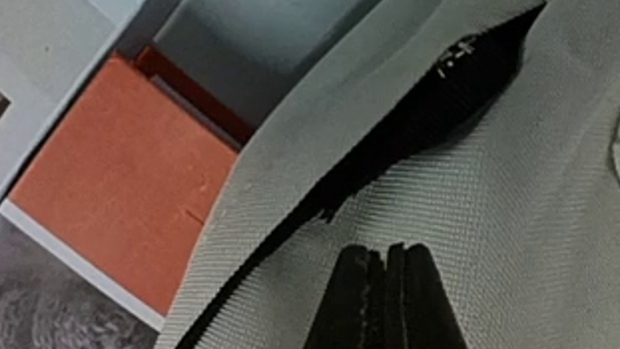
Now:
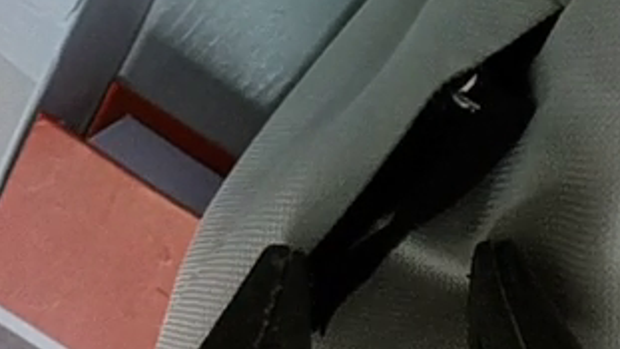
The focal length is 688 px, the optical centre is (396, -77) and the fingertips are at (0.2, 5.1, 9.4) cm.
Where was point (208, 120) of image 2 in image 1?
[223, 85]
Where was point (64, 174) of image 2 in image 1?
[126, 105]
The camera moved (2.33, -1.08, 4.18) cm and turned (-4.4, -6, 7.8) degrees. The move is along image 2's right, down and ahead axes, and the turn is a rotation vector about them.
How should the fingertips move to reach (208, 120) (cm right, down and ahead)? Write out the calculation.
In image 1: (223, 85)
Lens distortion: noticeable, but triangulation still works here
With the camera's turn undone = (223, 85) rotated by (4.4, 6, -7.8) degrees = (319, 44)
Disparity in x = 319 − 208 = 111 px
Pixels from centre = 319 − 396 = -77 px
Depth = (focal length × move right − pixels from centre × move ahead) ÷ disparity = (688 × 2.33 − (-77) × 4.18) ÷ 111 = (1603.04 − (-321.86)) ÷ 111 = 1924.9 ÷ 111 = 17.3 cm
Right of the camera ≈ -5.0 cm
Down from the camera ≈ 5.2 cm
From the fingertips = (right, down, depth) − fingertips = (-5.0, 5.2, 17.3) − (0.2, 5.1, 9.4) = (-5.2, 0.1, 7.9) cm
Is that point where the fingertips would close? no
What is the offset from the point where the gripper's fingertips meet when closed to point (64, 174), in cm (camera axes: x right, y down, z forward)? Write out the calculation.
In image 1: (126, 105)
Lens distortion: too large to triangulate
Estimated depth ≈ 12.1 cm
Right of the camera ≈ -6.7 cm
Down from the camera ≈ 5.0 cm
From the fingertips = (right, down, depth) − fingertips = (-6.7, 5.0, 12.1) − (0.2, 5.1, 9.4) = (-6.9, -0.1, 2.7) cm
Is that point where the fingertips would close? no
